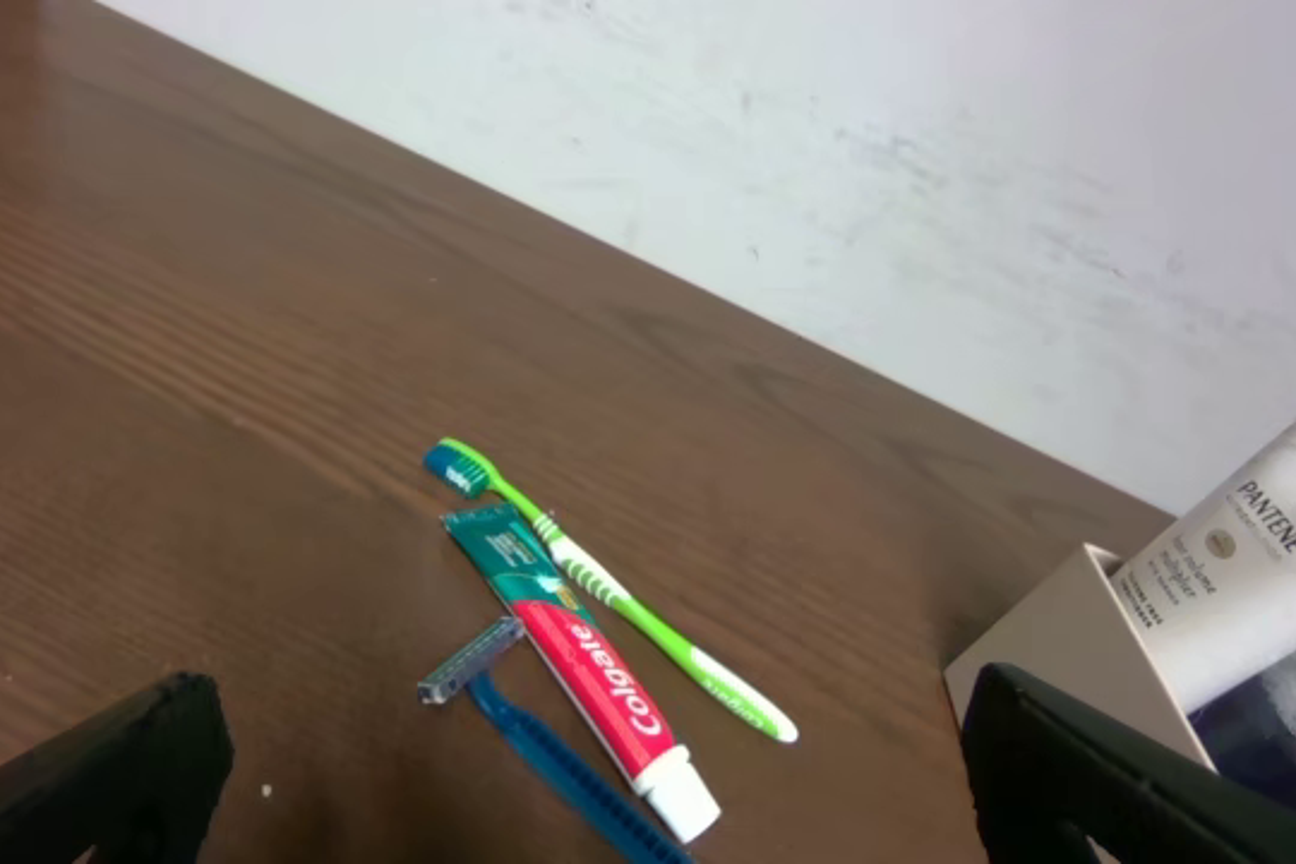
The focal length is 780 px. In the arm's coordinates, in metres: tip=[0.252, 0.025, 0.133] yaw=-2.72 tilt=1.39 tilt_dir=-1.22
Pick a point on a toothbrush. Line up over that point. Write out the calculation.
Toothbrush: at (457, 459)
Where the gripper would land: below the picture
Error right in the picture ≈ -0.002 m
Error up in the picture ≈ 0.204 m
Picture right, in the arm's axes = (cos(yaw), sin(yaw)) = (cos(-2.72), sin(-2.72)) = (-0.912, -0.409)
Picture up, in the arm's axes = (-sin(yaw), cos(yaw)) = (0.409, -0.912)
Move = error right × picture right + error up × picture up = -0.002 × (-0.912, -0.409) + 0.204 × (0.409, -0.912) = (0.085, -0.185) m
Goal = tip + move = (0.252, 0.025) + (0.085, -0.185) = (0.337, -0.160) m
Distance to move = √(0.085² + (-0.185)²) = 0.204 m
Lined up before the move (within 0.02 m)? 0.204 ≥ 0.02, so no
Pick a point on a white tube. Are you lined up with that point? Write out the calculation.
White tube: at (1230, 584)
Where the gripper would land: below the picture
Error right in the picture ≈ 0.240 m
Error up in the picture ≈ 0.120 m
Picture right, in the arm's axes = (cos(yaw), sin(yaw)) = (cos(-2.72), sin(-2.72)) = (-0.912, -0.409)
Picture up, in the arm's axes = (-sin(yaw), cos(yaw)) = (0.409, -0.912)
Move = error right × picture right + error up × picture up = 0.240 × (-0.912, -0.409) + 0.120 × (0.409, -0.912) = (-0.170, -0.208) m
Goal = tip + move = (0.252, 0.025) + (-0.170, -0.208) = (0.082, -0.183) m
Distance to move = √((-0.170)² + (-0.208)²) = 0.269 m
Lined up (within 0.02 m)? 0.269 ≥ 0.02, so no
